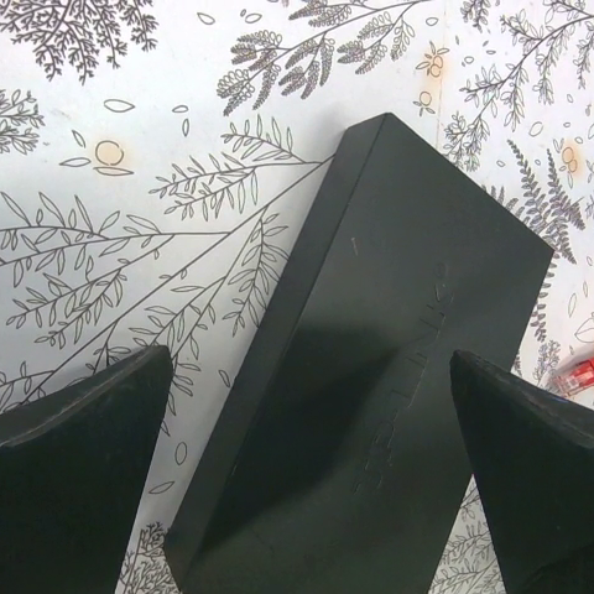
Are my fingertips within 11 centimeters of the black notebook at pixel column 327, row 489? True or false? True.
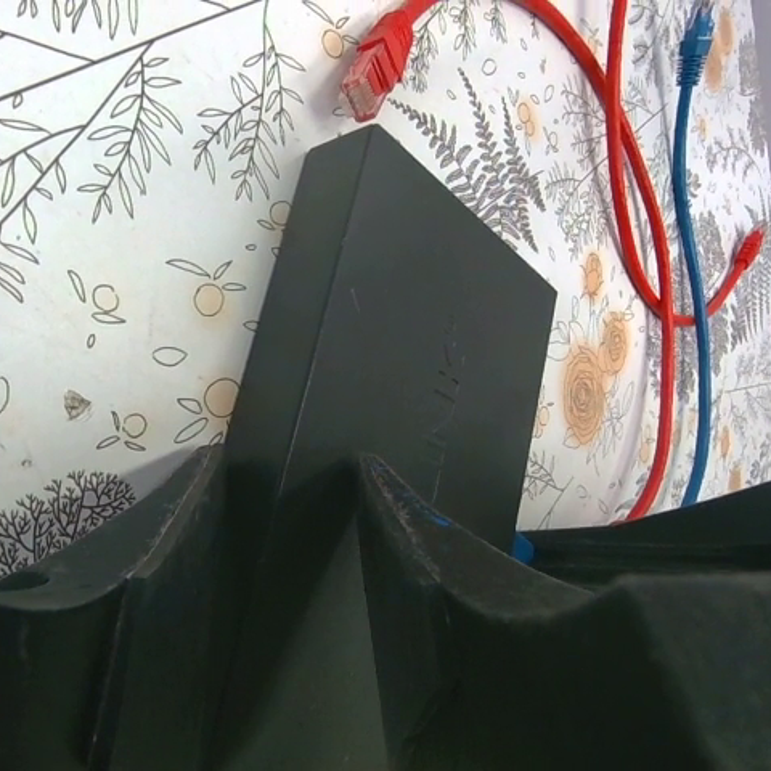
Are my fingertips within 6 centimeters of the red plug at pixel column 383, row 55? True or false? False.
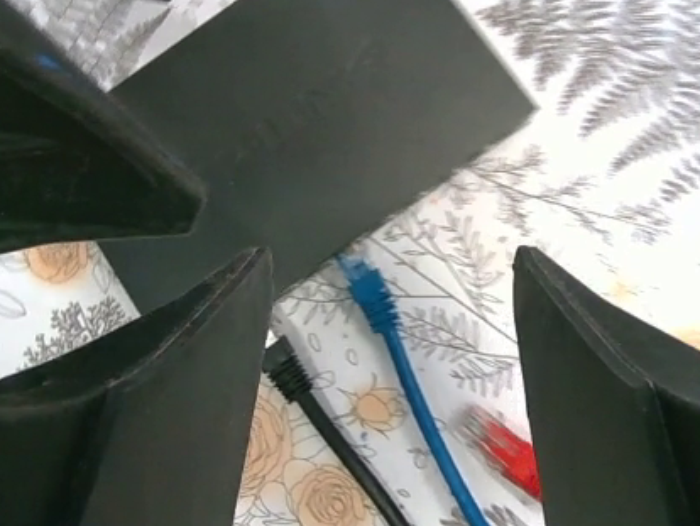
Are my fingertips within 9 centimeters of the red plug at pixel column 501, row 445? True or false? False.
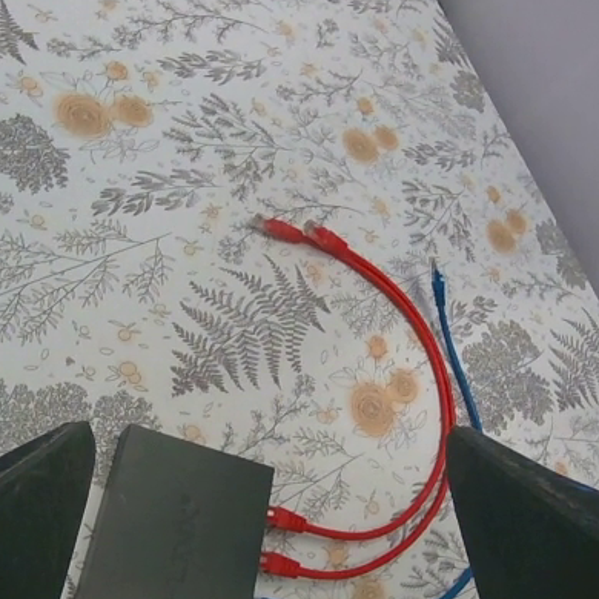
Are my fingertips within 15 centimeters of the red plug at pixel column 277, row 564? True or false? False.
